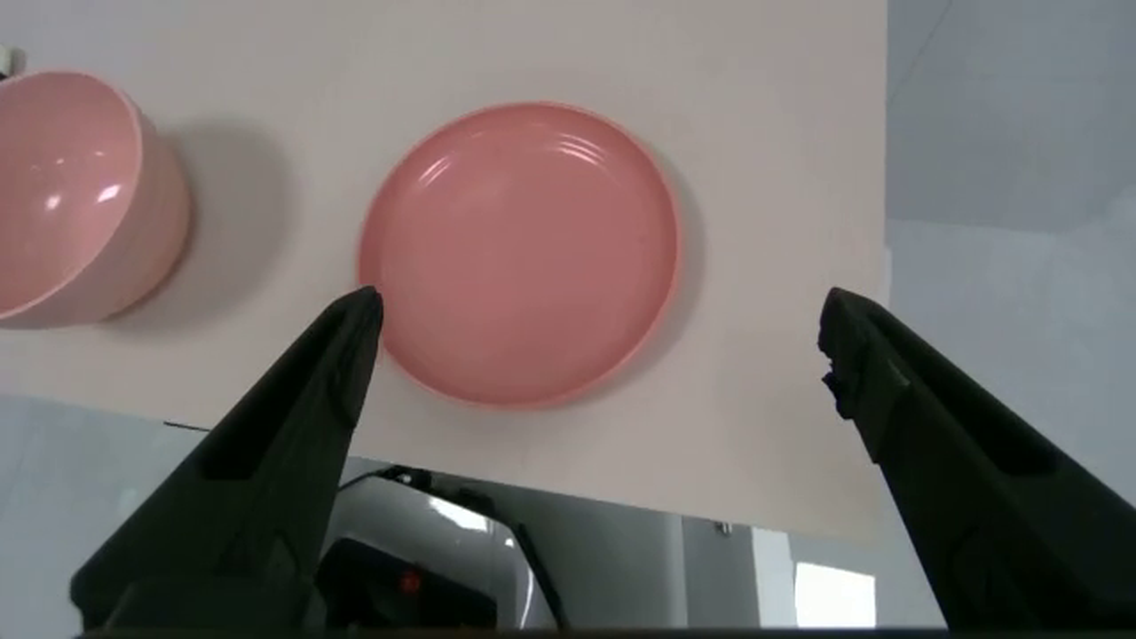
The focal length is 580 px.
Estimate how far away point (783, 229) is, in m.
0.299
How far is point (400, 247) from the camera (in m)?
0.324
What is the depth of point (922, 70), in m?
0.713
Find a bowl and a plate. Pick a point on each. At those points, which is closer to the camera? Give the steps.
Bowl: at (73, 196), depth: about 35.6 cm
Plate: at (520, 249), depth: about 32.1 cm
Depths: 32.1 < 35.6
Closer: plate
